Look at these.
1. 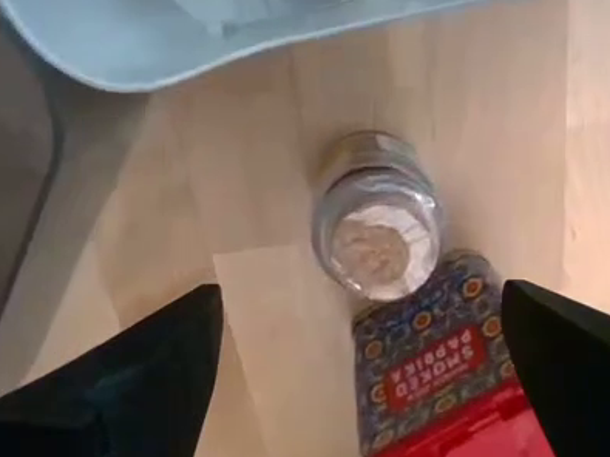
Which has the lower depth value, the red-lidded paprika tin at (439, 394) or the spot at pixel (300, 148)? the red-lidded paprika tin at (439, 394)
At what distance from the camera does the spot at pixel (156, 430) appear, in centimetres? 7.4cm
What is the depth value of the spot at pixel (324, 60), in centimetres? 17.1cm
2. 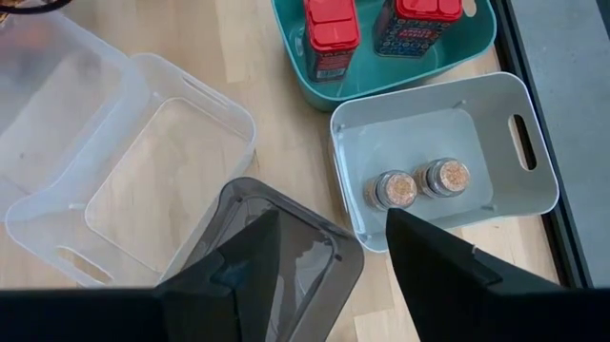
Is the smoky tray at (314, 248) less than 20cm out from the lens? no
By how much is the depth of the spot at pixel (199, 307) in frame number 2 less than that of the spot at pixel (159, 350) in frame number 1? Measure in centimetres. 3.1cm
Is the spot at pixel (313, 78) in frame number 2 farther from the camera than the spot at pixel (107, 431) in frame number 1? yes
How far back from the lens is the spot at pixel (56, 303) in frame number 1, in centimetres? 21.8cm
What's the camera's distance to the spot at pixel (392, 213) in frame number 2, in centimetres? 10.1cm
